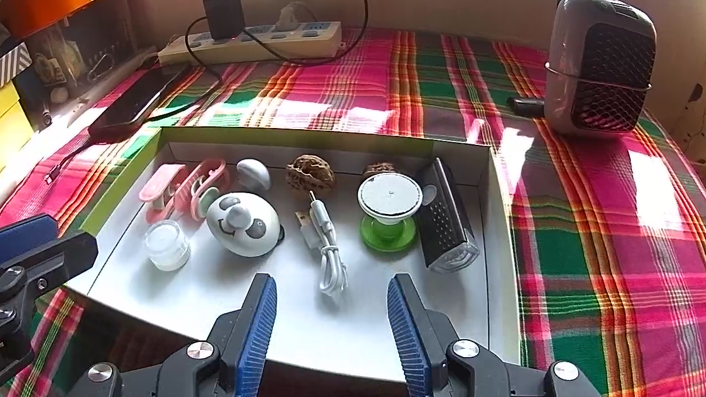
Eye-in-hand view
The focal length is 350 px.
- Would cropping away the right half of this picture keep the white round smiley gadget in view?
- Yes.
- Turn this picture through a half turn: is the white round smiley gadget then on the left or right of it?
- Right.
